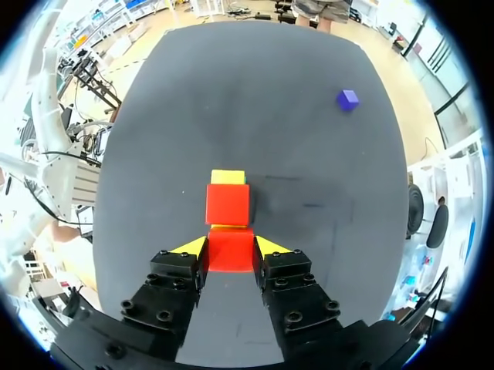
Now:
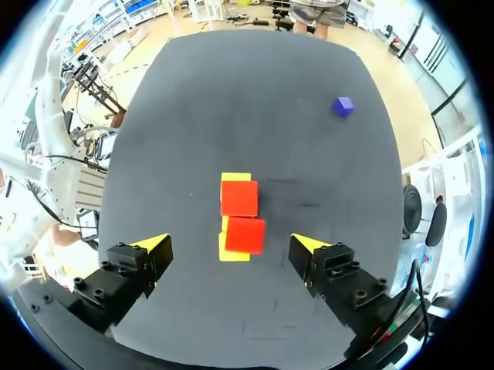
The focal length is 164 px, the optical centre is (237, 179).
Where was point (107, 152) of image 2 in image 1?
[104, 148]
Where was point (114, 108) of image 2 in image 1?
[114, 103]
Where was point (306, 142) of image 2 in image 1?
[308, 137]
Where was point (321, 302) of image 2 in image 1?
hidden
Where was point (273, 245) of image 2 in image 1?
hidden
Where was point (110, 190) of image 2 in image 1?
[104, 188]
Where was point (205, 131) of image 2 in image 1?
[200, 125]
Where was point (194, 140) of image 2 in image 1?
[188, 135]
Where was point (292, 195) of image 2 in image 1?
[291, 194]
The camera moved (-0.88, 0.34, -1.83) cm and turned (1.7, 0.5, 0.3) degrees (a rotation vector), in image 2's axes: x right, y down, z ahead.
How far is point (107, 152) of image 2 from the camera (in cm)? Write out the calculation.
In image 1: (104, 148)
Lens distortion: too large to triangulate
Depth ≈ 73.1 cm
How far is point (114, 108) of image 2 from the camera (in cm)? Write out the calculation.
In image 1: (114, 103)
Lens distortion: too large to triangulate
Depth ≈ 114.2 cm
